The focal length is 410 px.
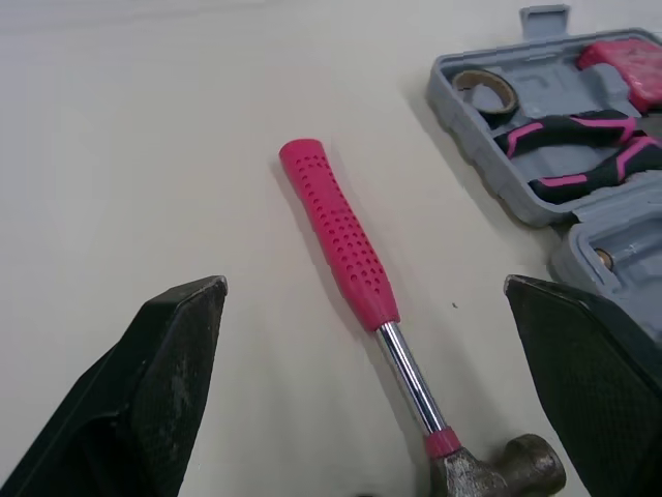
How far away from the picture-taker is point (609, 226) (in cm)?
19.6

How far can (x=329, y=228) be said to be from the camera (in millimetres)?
182

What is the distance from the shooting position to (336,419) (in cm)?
15.6

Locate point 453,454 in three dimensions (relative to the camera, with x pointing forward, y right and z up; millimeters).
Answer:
(143, 42, -72)

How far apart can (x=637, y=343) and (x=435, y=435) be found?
0.326 ft

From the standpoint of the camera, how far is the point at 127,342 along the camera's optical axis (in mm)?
66

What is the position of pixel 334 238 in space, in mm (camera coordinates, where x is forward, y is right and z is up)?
(180, 0, 5)

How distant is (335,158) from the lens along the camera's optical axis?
22.0 centimetres

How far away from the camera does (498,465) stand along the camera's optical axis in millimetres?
146

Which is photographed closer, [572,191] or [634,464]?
[634,464]

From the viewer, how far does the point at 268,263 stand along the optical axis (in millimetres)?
184

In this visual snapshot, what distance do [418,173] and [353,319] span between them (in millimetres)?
94

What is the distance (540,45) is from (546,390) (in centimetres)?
26.4

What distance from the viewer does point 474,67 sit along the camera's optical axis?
0.822 ft

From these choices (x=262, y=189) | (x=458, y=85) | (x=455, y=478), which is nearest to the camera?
(x=455, y=478)

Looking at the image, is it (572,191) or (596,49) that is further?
(596,49)

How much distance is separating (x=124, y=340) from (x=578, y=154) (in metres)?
0.258
